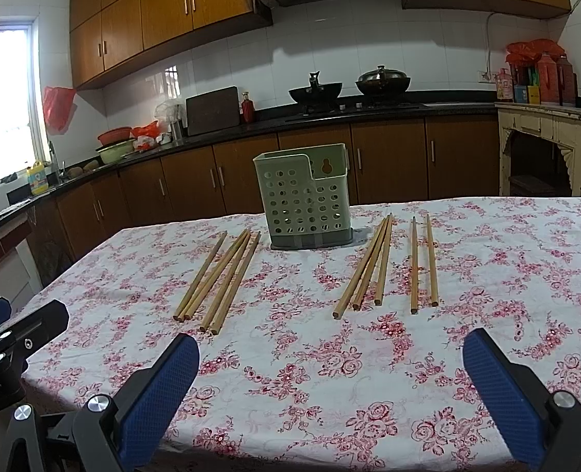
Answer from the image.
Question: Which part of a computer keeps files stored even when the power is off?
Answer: The storage drive, such as an SSD

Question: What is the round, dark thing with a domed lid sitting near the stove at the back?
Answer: A lidded pan or wok

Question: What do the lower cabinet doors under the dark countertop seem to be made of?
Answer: They seem to be made of brown wood or a wood-look panel.

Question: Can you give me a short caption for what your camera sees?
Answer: Wooden chopsticks lie around a pale green holder on a floral-covered table in a kitchen.

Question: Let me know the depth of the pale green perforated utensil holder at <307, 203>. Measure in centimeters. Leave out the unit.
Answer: 45.6

